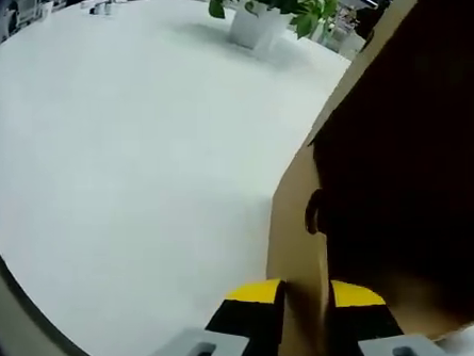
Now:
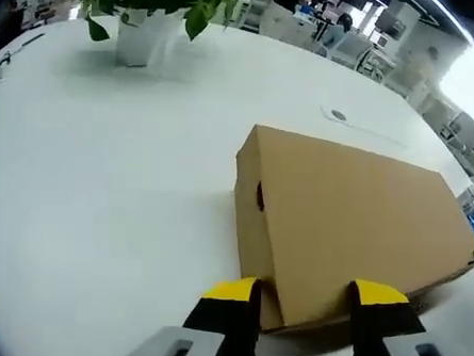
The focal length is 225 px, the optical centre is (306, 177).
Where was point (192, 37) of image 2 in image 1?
[298, 38]
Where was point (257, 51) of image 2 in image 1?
[340, 67]
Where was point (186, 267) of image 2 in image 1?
[275, 167]
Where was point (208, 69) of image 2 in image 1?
[302, 68]
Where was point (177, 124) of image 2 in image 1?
[280, 91]
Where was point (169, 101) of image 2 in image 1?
[274, 77]
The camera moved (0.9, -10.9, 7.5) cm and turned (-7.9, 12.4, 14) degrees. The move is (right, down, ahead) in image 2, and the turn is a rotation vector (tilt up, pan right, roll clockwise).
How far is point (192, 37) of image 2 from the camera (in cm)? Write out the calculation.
Match in image 1: (298, 38)
Lens distortion: too large to triangulate
Depth by eye: about 29.3 cm
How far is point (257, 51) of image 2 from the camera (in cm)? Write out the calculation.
Match in image 1: (340, 67)
Lens distortion: too large to triangulate
Depth by eye: about 61.8 cm
